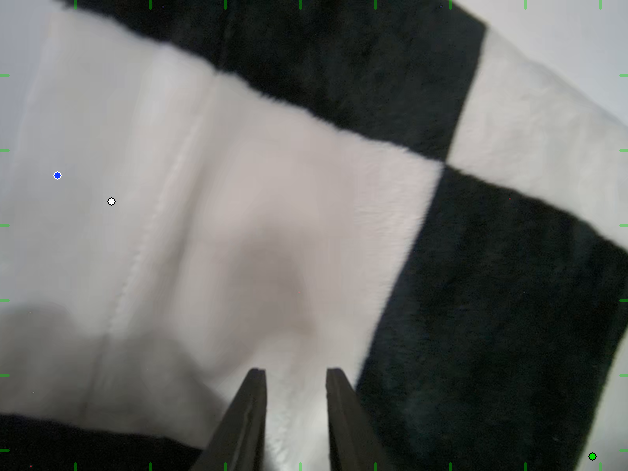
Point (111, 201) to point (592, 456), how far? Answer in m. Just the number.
0.267

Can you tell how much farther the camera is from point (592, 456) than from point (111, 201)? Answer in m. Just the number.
0.067

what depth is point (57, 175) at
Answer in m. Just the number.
0.086

